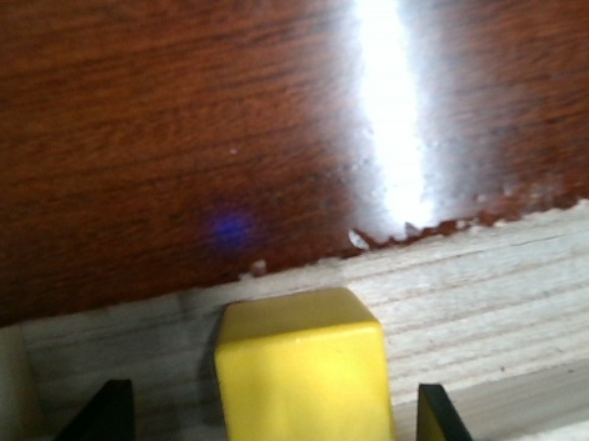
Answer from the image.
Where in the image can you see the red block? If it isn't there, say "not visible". not visible
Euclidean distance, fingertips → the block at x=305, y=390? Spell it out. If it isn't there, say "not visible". three centimetres
